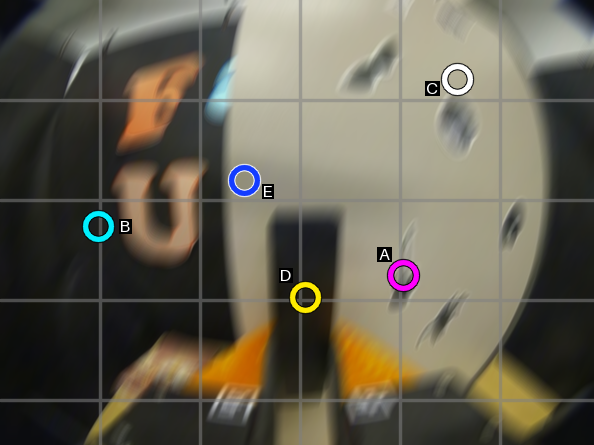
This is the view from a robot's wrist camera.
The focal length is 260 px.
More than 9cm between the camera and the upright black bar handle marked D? yes
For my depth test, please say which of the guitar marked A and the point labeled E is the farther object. the guitar marked A
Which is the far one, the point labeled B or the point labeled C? the point labeled B
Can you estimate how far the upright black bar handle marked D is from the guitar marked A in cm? approximately 8cm
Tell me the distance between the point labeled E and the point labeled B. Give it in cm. approximately 78cm
